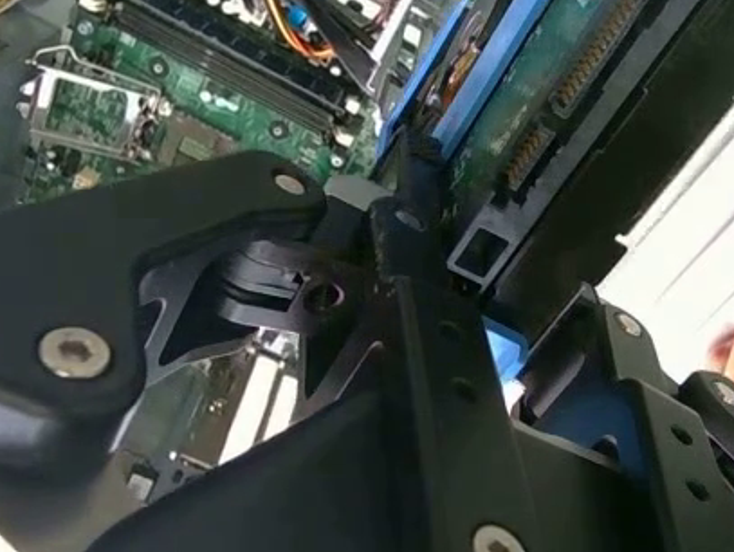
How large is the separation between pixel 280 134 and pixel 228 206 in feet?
1.106

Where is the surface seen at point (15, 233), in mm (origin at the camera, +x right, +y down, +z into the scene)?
(-37, -5, 78)

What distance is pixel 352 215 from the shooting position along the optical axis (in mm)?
119

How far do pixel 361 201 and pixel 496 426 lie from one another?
0.056 meters

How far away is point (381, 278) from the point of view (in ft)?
0.332

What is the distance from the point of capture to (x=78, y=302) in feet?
0.243

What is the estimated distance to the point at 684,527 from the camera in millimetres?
75

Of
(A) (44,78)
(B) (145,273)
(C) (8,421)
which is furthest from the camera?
(A) (44,78)

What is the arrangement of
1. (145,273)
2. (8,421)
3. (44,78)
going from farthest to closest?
(44,78)
(145,273)
(8,421)

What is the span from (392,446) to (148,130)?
0.394 m

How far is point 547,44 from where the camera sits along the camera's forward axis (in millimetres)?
125

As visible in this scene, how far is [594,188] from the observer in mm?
118

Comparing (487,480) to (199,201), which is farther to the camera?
(199,201)

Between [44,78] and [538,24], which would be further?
[44,78]

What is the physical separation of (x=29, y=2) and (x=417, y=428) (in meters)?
0.424

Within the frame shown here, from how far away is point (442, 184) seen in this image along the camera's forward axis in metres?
0.143

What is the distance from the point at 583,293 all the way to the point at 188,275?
68 millimetres

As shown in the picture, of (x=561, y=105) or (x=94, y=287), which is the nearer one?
(x=94, y=287)

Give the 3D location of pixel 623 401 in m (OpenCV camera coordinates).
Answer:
(0.036, 0.017, 0.098)

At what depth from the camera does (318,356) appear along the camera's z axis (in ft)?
0.353

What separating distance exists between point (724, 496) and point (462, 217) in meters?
0.064

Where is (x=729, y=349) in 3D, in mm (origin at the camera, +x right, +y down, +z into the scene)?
(258, 52, 490)

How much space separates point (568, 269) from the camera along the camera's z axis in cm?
12.6
